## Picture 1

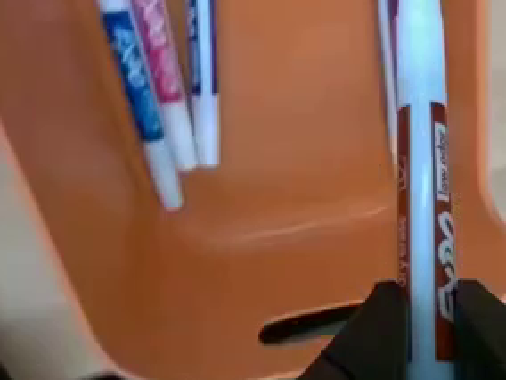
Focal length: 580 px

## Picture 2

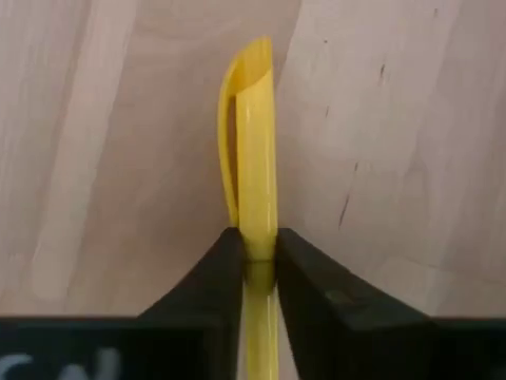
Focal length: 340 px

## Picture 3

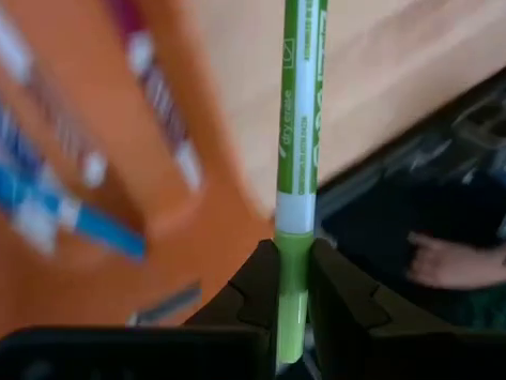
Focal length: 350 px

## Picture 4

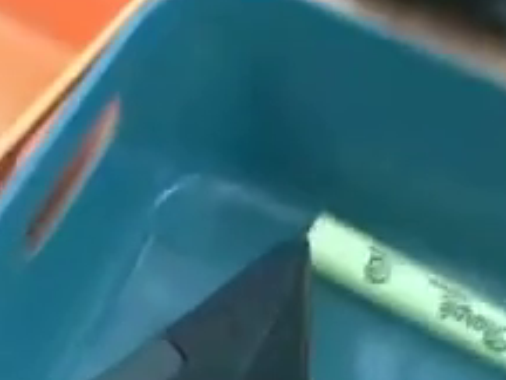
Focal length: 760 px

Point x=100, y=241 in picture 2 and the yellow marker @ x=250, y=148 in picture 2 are 2.3 inches apart.
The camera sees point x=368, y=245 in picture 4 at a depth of 9.8 inches.
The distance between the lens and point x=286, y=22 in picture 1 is 8.9 inches.
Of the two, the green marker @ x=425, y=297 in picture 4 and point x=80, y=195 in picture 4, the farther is the green marker @ x=425, y=297 in picture 4.
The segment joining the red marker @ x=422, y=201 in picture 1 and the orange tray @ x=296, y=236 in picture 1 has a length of 6.4 inches.
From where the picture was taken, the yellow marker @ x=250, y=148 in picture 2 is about 3.9 inches away.
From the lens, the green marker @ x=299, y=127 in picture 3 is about 3.4 inches away.
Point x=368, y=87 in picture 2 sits 4.7 inches from the camera.
